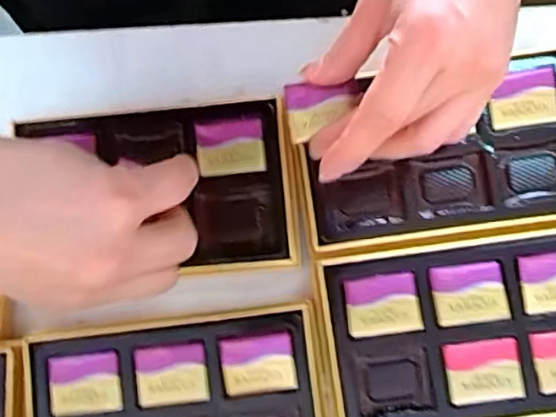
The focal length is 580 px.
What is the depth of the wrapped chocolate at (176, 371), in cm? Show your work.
Edge pixels: (135, 379), (207, 371)
Actual size ≈ 4.0 cm
Size in the image = √((207 − 135)² + (379 − 371)²) = 72 px
Depth = focal length × actual size / size in the image = 580 × 4.0 / 72 = 32.2 cm
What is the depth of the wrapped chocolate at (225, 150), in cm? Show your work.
Edge pixels: (196, 151), (264, 144)
Actual size ≈ 4.0 cm
Size in the image = √((264 − 196)² + (151 − 144)²) = 68 px
Depth = focal length × actual size / size in the image = 580 × 4.0 / 68 = 34.1 cm
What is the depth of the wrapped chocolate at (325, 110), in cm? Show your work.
Edge pixels: (283, 98), (360, 98)
Actual size ≈ 4.0 cm
Size in the image = 360 − 283 = 77 px
Depth = focal length × actual size / size in the image = 580 × 4.0 / 77 = 30.1 cm
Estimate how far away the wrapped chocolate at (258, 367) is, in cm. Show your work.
Edge pixels: (222, 369), (294, 359)
Actual size ≈ 4.0 cm
Size in the image = √((294 − 222)² + (369 − 359)²) = 73 px
Depth = focal length × actual size / size in the image = 580 × 4.0 / 73 = 31.8 cm
